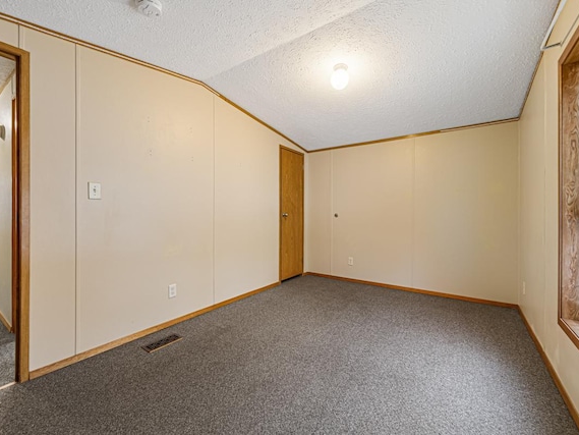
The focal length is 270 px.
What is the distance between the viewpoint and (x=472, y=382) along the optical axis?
5.70ft

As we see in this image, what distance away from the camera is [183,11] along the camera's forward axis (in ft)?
5.70

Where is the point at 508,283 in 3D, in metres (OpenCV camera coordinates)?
(2.41, 0.73, 3.10)

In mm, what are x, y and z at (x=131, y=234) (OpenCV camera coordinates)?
(-1298, 142, 2220)

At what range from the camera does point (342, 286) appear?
12.8 ft

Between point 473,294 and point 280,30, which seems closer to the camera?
point 280,30

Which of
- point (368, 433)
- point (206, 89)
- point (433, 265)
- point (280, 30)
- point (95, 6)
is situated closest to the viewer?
point (368, 433)

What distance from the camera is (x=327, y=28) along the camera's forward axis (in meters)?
2.01

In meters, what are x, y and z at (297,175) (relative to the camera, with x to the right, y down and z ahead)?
(0.12, -0.67, 4.40)

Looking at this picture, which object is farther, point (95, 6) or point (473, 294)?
point (473, 294)

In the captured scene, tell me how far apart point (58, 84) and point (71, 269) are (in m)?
1.26

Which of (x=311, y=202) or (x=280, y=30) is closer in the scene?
(x=280, y=30)

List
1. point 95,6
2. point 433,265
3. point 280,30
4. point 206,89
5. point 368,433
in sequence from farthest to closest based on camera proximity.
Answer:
point 433,265 → point 206,89 → point 280,30 → point 95,6 → point 368,433

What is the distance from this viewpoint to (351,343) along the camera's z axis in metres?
2.23

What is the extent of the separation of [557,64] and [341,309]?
2.56 meters

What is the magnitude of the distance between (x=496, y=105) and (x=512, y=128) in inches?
18.4

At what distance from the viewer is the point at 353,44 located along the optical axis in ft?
7.04

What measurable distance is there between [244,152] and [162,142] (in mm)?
1104

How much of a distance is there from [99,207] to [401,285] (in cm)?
355

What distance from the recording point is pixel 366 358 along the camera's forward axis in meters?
2.02

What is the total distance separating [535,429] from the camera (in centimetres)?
136

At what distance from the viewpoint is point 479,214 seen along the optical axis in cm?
324

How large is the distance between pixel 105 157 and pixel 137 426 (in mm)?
1769
